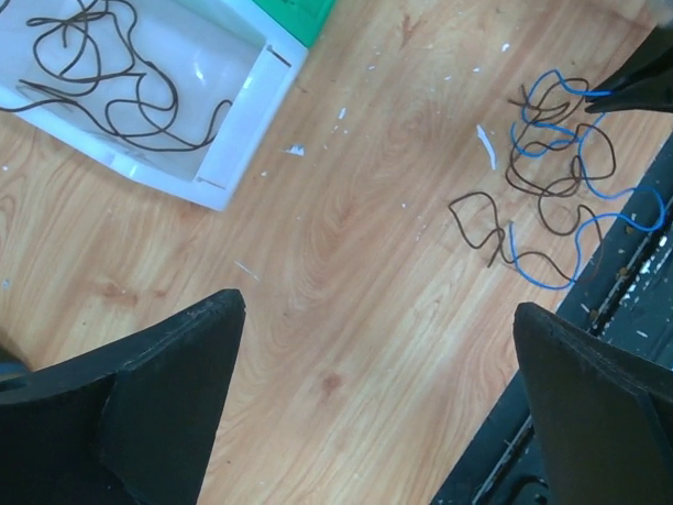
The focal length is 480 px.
Does the white bin at (229,56) have to shift right to be in line with the gripper, which stays put? (yes/no)
yes

Would a 14 cm advance along the gripper axis move the fingertips beyond the level of the white bin at (229,56)? (yes/no)
no

